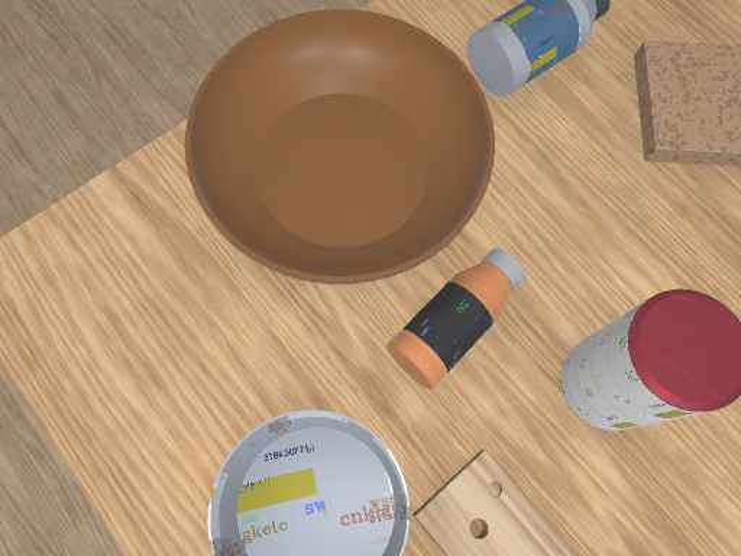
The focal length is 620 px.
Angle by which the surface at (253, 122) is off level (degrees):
33 deg
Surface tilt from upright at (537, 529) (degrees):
90 deg
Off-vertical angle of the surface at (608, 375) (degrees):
0 deg
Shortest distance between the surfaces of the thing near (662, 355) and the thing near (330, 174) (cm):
10.9 cm
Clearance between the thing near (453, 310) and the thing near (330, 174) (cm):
2.1 cm
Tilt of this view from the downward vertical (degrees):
18 deg
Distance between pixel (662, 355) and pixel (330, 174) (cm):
26.7 cm
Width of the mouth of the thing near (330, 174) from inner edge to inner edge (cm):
20.9 cm
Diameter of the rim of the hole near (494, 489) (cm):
1.0 cm
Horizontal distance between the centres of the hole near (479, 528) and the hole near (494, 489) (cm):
2.6 cm
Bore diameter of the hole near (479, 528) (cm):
1.2 cm
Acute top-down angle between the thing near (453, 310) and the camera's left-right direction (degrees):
46 deg
